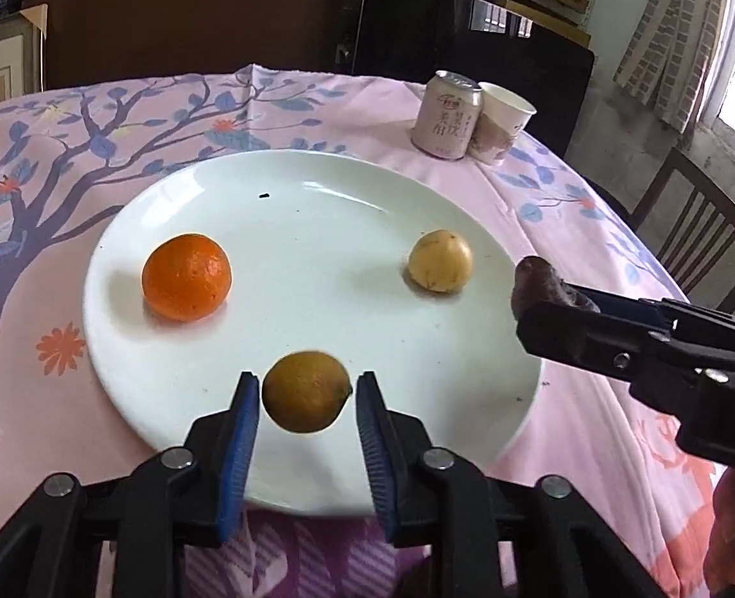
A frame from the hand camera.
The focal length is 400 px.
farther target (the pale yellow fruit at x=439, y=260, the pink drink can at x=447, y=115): pink drink can
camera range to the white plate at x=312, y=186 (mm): 292
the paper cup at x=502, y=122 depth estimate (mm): 393
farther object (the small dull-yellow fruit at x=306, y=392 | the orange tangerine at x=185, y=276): orange tangerine
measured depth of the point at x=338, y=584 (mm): 134
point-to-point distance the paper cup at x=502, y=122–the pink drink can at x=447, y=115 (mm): 69
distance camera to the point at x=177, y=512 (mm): 61
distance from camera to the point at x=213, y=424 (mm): 91
